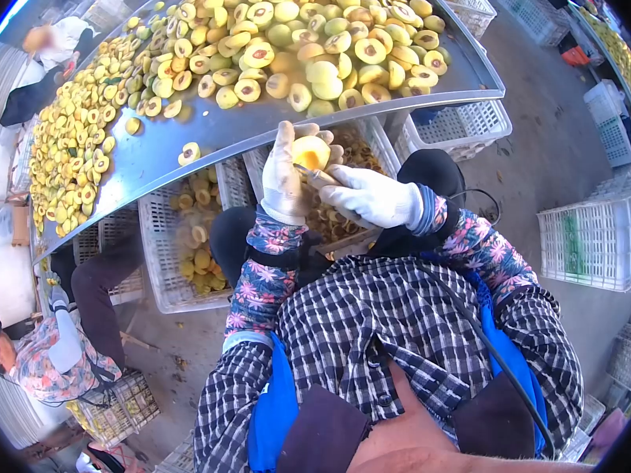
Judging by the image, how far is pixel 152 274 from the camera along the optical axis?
64.8 cm

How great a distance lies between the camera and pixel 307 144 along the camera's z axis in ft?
0.964

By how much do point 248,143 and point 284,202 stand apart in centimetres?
20.4

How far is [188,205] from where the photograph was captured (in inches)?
32.11

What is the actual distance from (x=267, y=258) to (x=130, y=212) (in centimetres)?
102.8

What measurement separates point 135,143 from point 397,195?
2.342 ft

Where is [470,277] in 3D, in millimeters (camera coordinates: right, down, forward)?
(209, 58, 276)

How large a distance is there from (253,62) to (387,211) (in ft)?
1.367

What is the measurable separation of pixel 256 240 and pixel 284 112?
30.2 cm

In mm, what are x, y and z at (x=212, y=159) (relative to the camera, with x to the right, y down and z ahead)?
(-208, -154, 441)

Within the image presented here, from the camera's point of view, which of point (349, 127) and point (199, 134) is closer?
point (199, 134)

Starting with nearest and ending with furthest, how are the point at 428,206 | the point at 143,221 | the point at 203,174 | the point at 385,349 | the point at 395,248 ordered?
the point at 385,349 < the point at 428,206 < the point at 395,248 < the point at 143,221 < the point at 203,174

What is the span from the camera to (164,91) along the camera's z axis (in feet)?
1.569

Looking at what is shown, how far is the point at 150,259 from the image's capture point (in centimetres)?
65.3

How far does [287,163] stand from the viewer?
283 mm

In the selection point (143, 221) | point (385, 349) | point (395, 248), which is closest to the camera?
point (385, 349)

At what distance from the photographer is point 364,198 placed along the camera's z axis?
27.1cm

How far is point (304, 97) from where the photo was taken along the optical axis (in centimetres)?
40.8

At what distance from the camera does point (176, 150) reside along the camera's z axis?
50.0cm

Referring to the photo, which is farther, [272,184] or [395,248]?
[395,248]

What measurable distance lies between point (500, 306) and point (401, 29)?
21.38 inches

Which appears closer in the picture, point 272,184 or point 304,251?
point 272,184

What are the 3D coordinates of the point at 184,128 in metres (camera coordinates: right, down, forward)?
(-0.330, -0.268, 0.501)
